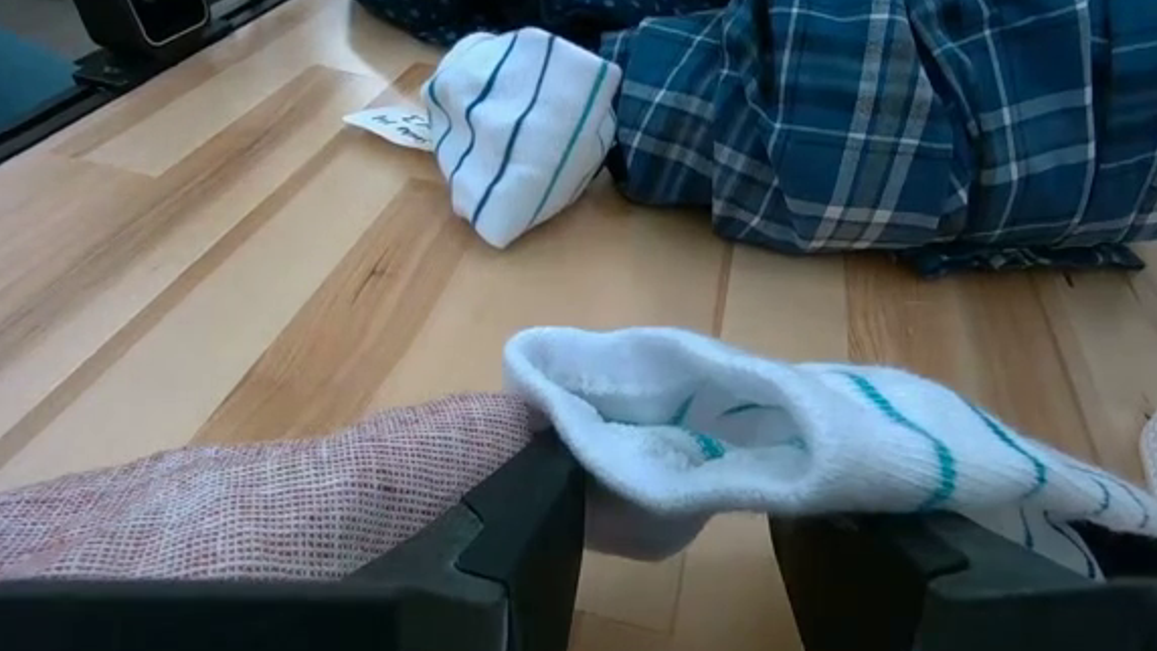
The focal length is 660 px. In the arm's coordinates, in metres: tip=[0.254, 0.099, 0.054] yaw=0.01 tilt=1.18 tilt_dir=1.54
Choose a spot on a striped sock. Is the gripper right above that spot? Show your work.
Striped sock: at (802, 435)
Spot straight below the gripper: (670, 449)
Error right in the picture ≈ 0.009 m
Error up in the picture ≈ -0.021 m, after correcting for the viewing angle (in raw pixels, the point is above the landing spot)
Picture right, in the arm's axes = (cos(yaw), sin(yaw)) = (cos(0.01), sin(0.01)) = (1.000, 0.010)
Picture up, in the arm's axes = (-sin(yaw), cos(yaw)) = (-0.010, 1.000)
Move = error right × picture right + error up × picture up = 0.009 × (1.000, 0.010) + (-0.021) × (-0.010, 1.000) = (0.009, -0.021) m
Target = tip + move = (0.254, 0.099) + (0.009, -0.021) = (0.263, 0.078) m
Distance to move = √(0.009² + (-0.021)²) = 0.023 m
Lined up (within 0.02 m)? 0.023 ≥ 0.02, so no
